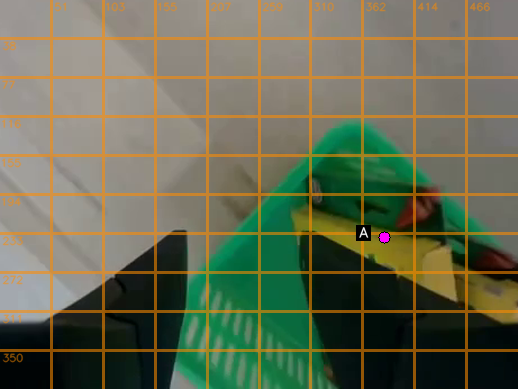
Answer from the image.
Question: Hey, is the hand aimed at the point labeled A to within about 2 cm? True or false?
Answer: false

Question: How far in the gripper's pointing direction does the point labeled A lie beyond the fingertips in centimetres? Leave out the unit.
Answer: 1.5

